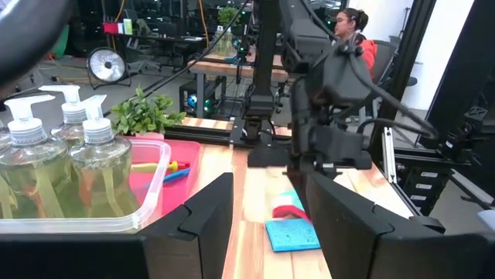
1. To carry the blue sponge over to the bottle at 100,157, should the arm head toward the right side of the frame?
no
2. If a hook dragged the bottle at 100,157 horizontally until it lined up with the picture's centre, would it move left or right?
right
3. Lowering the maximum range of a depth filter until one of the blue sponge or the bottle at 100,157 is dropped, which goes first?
the blue sponge
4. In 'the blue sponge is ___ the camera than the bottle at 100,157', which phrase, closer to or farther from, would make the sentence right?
farther from
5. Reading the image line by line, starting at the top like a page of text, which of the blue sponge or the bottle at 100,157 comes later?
the blue sponge
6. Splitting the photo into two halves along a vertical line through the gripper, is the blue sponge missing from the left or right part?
left
